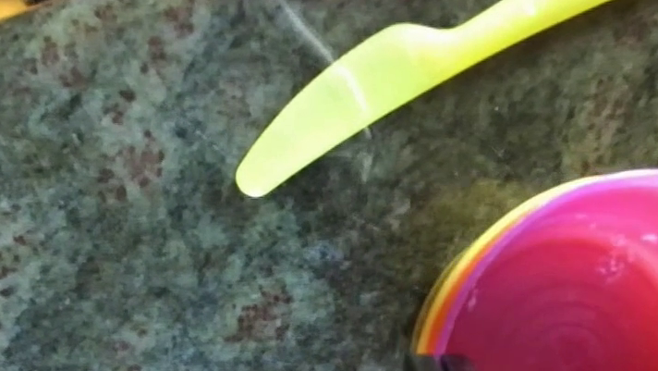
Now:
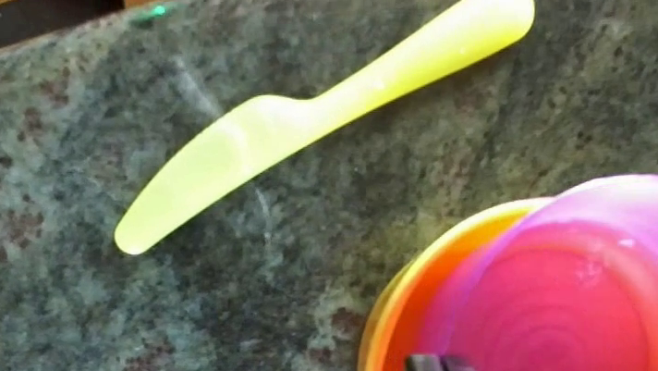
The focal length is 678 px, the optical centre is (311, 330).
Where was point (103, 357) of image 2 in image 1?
[219, 304]
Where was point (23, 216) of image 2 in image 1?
[144, 153]
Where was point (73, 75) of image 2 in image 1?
[199, 1]
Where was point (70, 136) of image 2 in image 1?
[194, 68]
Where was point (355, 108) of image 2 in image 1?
[501, 39]
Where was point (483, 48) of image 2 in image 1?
out of view
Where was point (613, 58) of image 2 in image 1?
out of view
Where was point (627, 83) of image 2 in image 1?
out of view
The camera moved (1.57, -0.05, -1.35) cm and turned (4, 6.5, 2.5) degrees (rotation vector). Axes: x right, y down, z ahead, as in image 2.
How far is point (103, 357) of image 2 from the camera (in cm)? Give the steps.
Match in image 1: (219, 304)
Lens distortion: small
With the camera's turn undone = (219, 304) rotated by (-4, -6.5, -2.5) degrees = (139, 357)
Disparity in x = 139 - 103 = 36 px
Pixels from centre = 139 - 311 = -172 px
Depth = (focal length · move right - pixels from centre · move ahead) / disparity = (678 · 1.57 - (-172) · (-1.35)) / 36 = (1064.46 - 232.2) / 36 = 832.26 / 36 = 23.1 cm
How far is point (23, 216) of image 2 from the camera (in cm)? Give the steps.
Match in image 1: (144, 153)
Lens distortion: small
With the camera's turn undone = (144, 153) rotated by (-4, -6.5, -2.5) degrees = (56, 207)
Disparity in x = 56 - 23 = 33 px
Pixels from centre = 56 - 311 = -255 px
Depth = (focal length · move right - pixels from centre · move ahead) / disparity = (678 · 1.57 - (-255) · (-1.35)) / 33 = (1064.46 - 344.25) / 33 = 720.21 / 33 = 21.8 cm
